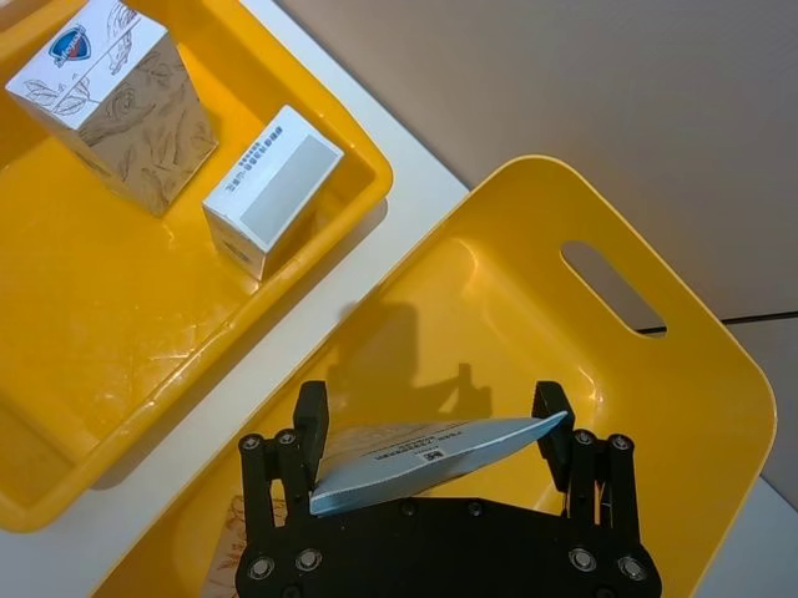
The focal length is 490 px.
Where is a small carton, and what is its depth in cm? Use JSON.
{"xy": [109, 87], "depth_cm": 20.2}
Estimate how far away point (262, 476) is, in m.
0.137
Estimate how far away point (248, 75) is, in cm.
28.2
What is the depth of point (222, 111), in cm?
31.5
